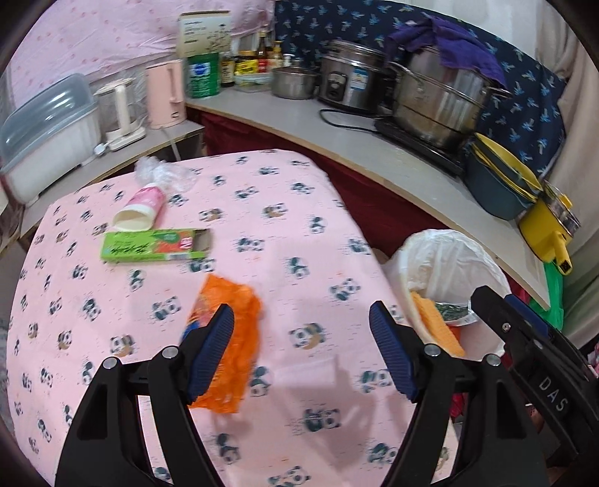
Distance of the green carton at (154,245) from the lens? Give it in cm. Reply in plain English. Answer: The estimated depth of the green carton at (154,245) from the camera is 26.0 centimeters.
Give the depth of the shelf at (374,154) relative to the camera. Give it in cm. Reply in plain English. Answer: The shelf at (374,154) is at a depth of 48.7 centimeters.
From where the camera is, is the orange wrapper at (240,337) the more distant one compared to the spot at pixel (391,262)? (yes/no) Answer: No.
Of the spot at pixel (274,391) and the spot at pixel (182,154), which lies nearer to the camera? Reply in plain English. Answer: Of the spot at pixel (274,391) and the spot at pixel (182,154), nearest the camera position is the spot at pixel (274,391).
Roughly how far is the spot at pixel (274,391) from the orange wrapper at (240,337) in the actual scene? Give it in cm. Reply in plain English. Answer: The estimated distance from the orange wrapper at (240,337) to the spot at pixel (274,391) is 6.4 centimeters.
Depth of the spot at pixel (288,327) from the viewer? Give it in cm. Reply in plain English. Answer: The z-distance from the camera to the spot at pixel (288,327) is 23.7 centimeters.
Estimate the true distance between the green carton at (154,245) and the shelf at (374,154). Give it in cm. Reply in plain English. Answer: Straight-line distance, the green carton at (154,245) to the shelf at (374,154): 47.9 centimeters.
